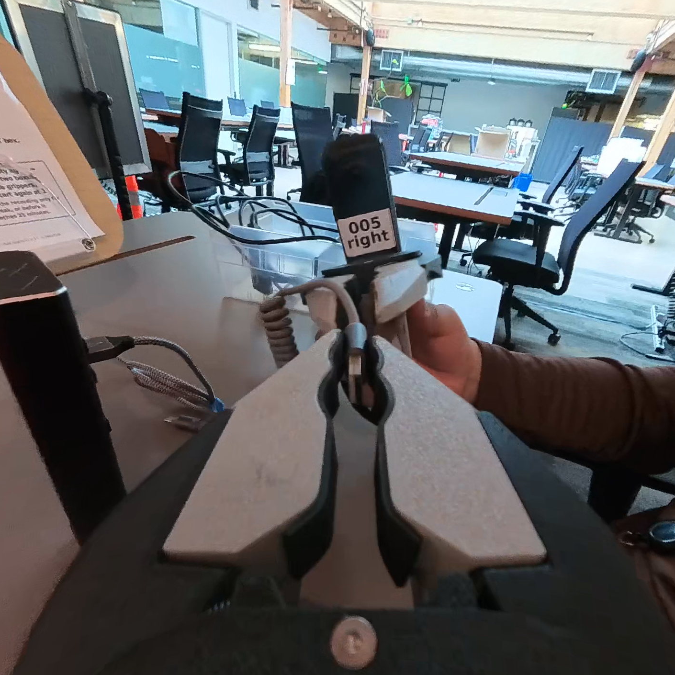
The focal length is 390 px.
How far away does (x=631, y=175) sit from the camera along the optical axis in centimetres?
170.9

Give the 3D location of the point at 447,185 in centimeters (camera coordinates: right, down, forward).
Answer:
(64.9, -87.0, 229.8)

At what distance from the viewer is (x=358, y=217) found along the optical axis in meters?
0.293

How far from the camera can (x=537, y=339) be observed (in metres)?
2.300

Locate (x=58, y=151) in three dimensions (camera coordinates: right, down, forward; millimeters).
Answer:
(-287, -189, 437)

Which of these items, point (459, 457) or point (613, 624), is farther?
point (459, 457)

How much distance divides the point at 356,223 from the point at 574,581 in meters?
0.270

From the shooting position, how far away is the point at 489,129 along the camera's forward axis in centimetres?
448.2

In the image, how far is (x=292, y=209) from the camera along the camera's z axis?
0.667 metres

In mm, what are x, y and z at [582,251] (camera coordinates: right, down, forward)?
(2884, -994, 4472)

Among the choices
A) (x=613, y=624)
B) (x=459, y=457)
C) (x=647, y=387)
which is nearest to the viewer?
(x=613, y=624)

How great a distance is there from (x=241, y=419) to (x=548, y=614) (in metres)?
0.071

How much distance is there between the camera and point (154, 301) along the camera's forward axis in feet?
1.709

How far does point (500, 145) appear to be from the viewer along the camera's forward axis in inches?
177.67

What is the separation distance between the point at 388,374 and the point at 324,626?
6.7 centimetres

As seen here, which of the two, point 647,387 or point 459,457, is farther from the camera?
point 647,387

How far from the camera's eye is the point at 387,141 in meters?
3.405

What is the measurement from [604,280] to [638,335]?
1.246 meters

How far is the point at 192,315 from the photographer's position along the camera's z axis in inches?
19.62

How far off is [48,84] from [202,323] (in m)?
0.689

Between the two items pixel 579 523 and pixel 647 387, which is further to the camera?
pixel 647 387

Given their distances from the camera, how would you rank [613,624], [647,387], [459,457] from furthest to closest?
1. [647,387]
2. [459,457]
3. [613,624]

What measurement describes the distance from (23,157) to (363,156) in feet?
1.128
